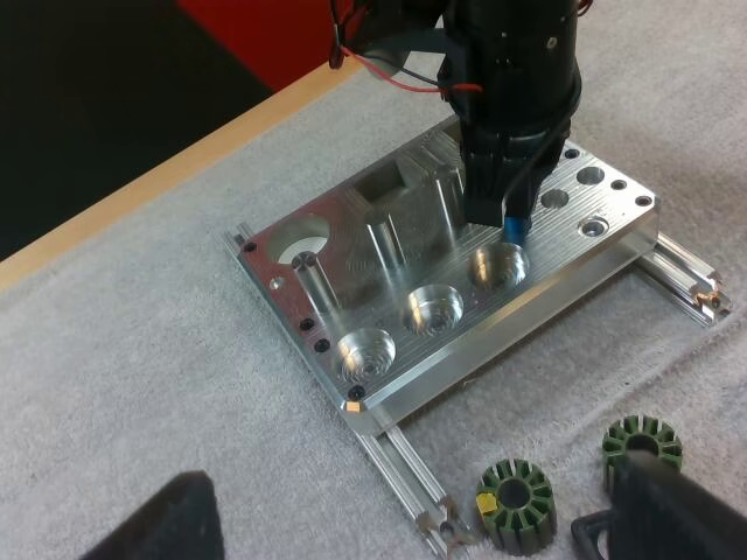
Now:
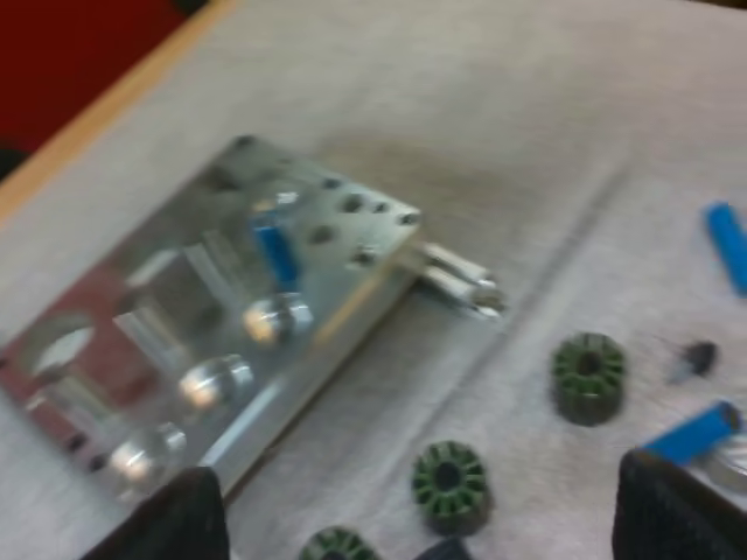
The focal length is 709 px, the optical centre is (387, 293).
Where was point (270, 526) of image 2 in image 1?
[450, 449]
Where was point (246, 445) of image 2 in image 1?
[449, 369]
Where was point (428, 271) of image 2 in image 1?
[651, 255]
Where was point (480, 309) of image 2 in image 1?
[698, 306]
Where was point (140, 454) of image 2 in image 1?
[358, 349]
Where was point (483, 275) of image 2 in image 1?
[708, 274]
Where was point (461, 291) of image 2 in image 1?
[682, 283]
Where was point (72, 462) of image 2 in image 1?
[301, 339]
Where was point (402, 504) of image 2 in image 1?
[582, 466]
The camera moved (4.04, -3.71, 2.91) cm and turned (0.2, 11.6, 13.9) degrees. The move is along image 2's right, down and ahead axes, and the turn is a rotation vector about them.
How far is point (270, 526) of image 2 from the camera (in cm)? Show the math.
In image 1: (450, 449)
Lens distortion: small
Without the rotation = (450, 449) rotated by (-0.2, -11.6, -13.9) degrees = (343, 449)
Shift in y = 449 - 526 = -77 px
Pixels from centre = 449 - 293 = 156 px
Depth = (focal length · move down - pixels from centre · move ahead) / shift = (709 · (-3.71) - 156 · 2.91) / (-77) = (-2630.39 - 453.96) / (-77) = -3084.35 / (-77) = 40.1 cm
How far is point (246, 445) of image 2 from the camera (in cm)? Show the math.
In image 1: (449, 369)
Lens distortion: small
Without the rotation = (449, 369) rotated by (-0.2, -11.6, -13.9) degrees = (323, 372)
Shift in x = 323 - 246 = 77 px
Pixels from centre = 323 - 387 = -64 px
Depth = (focal length · move right - pixels from centre · move ahead) / shift = (709 · 4.04 - (-64) · 2.91) / 77 = (2864.36 - (-186.24)) / 77 = 3050.6 / 77 = 39.6 cm
